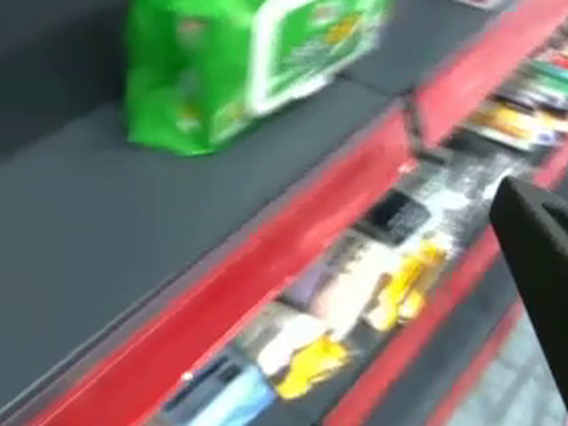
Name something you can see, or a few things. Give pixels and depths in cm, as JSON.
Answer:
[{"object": "green wipes pack", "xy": [266, 1], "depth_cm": 34.5}]

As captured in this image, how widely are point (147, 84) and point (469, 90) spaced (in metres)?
0.250

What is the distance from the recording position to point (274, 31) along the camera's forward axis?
1.175 ft

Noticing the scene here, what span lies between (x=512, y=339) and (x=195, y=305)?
49.12 inches

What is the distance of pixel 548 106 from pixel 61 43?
92.9 cm

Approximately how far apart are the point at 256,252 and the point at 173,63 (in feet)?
0.361

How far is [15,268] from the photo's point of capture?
312 millimetres

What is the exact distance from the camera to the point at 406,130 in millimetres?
453

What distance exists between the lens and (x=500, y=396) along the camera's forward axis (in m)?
1.347

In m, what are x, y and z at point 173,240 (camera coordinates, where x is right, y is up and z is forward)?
(-0.057, -0.014, 0.333)

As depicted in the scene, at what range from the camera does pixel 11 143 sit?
390mm

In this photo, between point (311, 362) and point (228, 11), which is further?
point (311, 362)

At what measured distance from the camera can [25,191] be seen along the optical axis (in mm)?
356

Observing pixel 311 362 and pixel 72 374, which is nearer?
pixel 72 374

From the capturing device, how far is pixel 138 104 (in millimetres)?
378

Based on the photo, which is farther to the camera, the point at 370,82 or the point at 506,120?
the point at 506,120

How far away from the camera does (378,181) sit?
0.435m

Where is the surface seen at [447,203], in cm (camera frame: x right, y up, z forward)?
(20.0, 1.0, 86.9)
